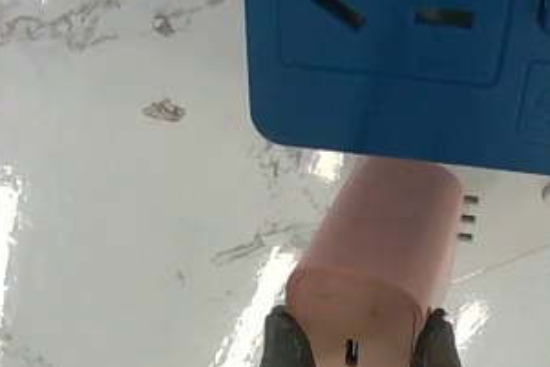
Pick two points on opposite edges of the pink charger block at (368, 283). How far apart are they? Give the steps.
True size ~ 2.6 cm
Endpoints: (300, 262), (435, 304)
Size in the image = sqrt((435 - 300)**2 + (304 - 262)**2) = 141 px
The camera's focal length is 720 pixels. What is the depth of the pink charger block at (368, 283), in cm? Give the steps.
Depth = focal length * true size / size in the image = 720 * 2.6 / 141 = 13.3 cm
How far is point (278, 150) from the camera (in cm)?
21.1
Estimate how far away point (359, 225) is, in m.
0.141
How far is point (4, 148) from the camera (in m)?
0.201
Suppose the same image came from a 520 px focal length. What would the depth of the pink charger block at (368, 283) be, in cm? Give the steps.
Depth = focal length * true size / size in the image = 520 * 2.6 / 141 = 9.6 cm
